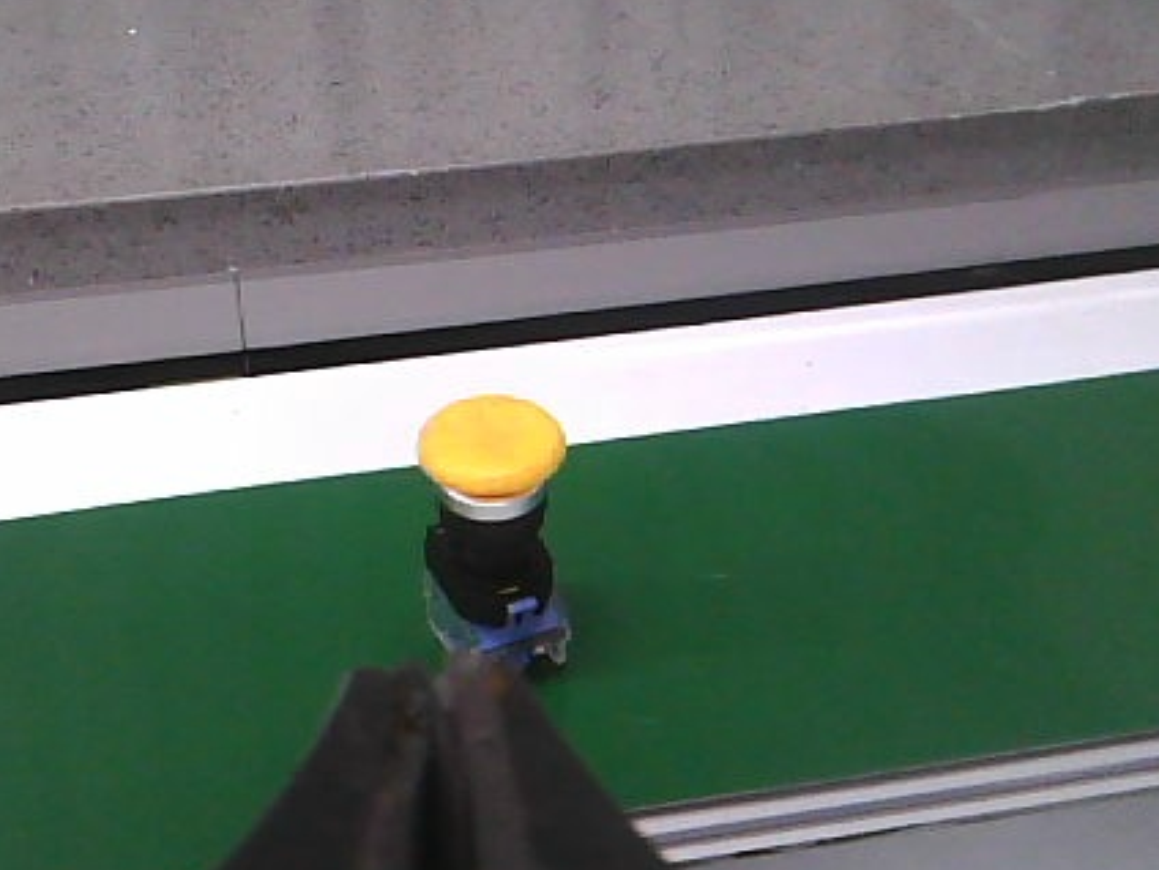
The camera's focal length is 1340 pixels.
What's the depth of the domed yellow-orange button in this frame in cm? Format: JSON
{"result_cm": 32.2}
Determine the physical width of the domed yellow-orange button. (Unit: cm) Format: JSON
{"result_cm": 3.5}
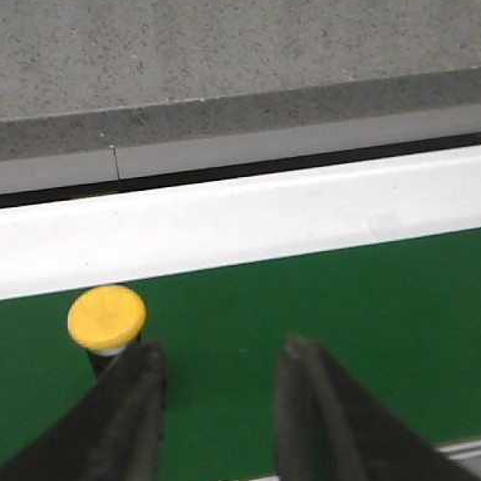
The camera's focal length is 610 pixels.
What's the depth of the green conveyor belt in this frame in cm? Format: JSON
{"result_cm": 37.8}
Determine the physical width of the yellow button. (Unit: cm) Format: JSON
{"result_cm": 3.8}
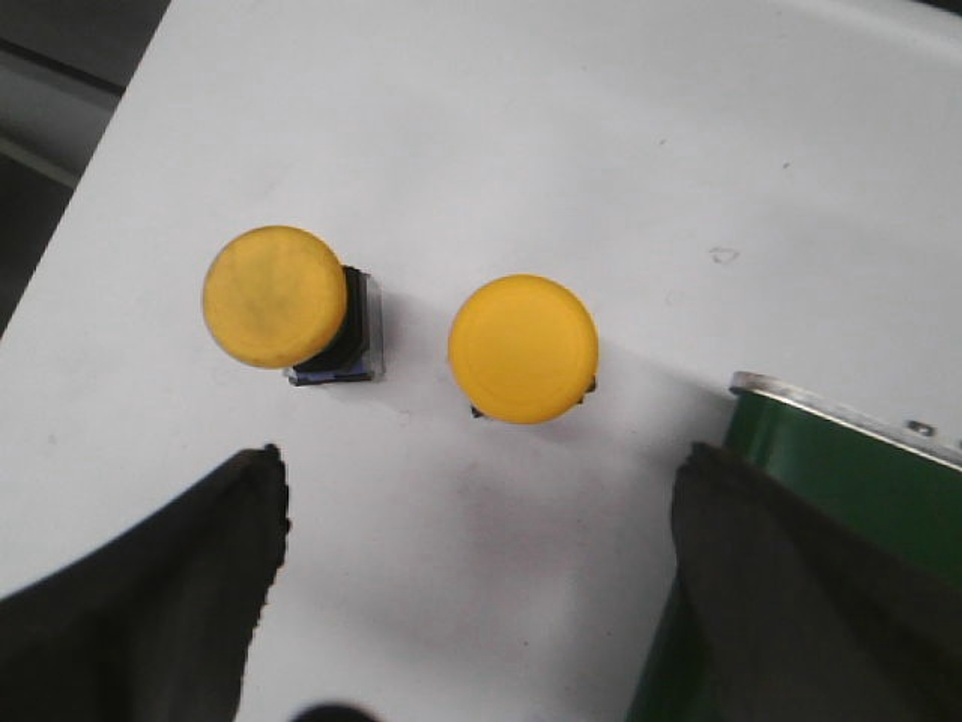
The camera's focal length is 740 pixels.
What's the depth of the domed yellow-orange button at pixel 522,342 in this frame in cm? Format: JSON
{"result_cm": 18.6}
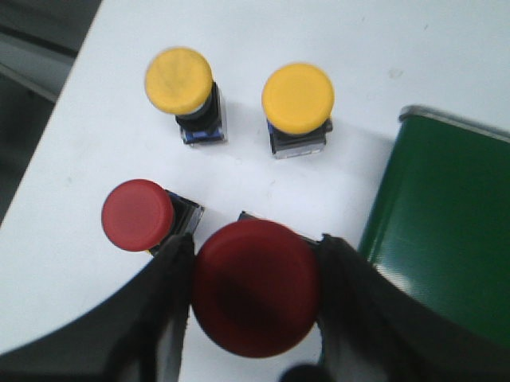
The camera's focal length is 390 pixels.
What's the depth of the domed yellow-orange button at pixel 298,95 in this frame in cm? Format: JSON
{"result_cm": 20.8}
